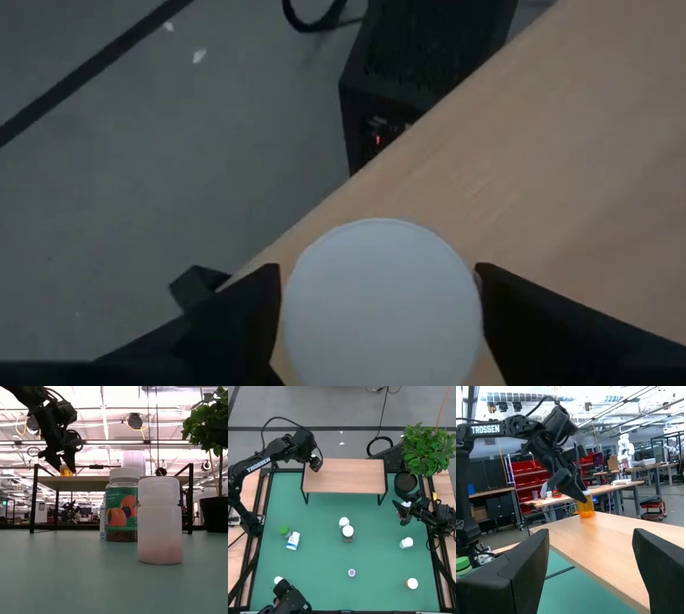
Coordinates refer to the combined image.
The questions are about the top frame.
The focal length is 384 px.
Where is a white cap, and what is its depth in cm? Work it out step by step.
Location: (382, 312)
Opposite edges: (284, 325), (480, 316)
Size in pixels = sqrt((480 - 284)^2 + (325 - 316)^2) = 196 px
Physical size: about 4.2 cm
Depth = focal length * physical size / size in pixels = 384 * 4.2 / 196 = 8.2 cm
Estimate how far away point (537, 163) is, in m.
0.153
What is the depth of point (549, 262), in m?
0.145
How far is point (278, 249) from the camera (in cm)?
15.2
